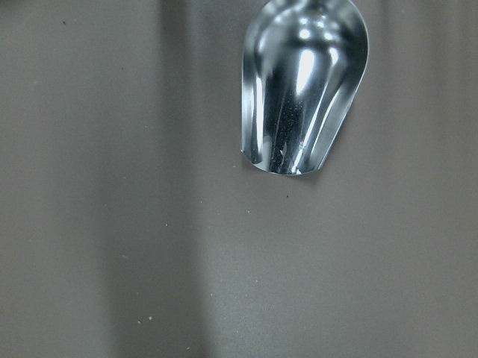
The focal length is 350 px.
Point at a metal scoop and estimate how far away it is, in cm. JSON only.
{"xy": [306, 46], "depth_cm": 28.2}
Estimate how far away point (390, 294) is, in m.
0.32
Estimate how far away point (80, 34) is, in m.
0.30
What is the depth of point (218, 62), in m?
0.31
